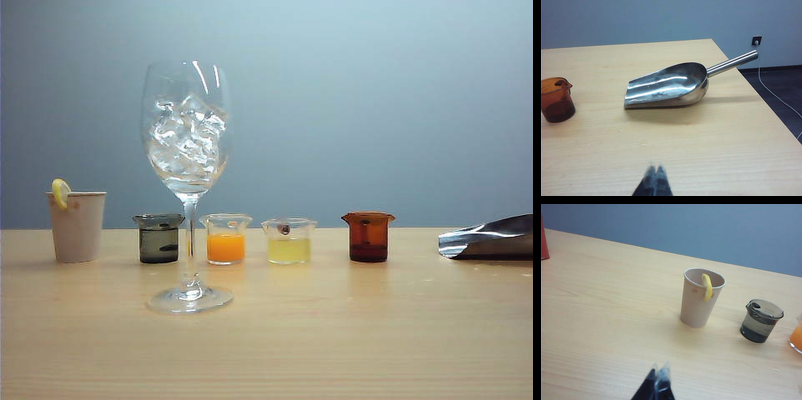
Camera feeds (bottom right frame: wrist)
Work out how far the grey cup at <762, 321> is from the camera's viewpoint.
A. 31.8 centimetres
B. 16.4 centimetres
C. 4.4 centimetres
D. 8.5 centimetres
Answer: A
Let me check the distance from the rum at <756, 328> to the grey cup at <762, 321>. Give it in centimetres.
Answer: 1.9 centimetres
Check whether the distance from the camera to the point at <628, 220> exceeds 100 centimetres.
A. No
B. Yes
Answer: A
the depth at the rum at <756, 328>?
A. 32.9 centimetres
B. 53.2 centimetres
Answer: A
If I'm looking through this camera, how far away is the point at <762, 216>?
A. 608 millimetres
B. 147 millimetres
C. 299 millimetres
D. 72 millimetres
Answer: A
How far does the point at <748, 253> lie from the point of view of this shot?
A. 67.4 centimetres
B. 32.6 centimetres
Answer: A
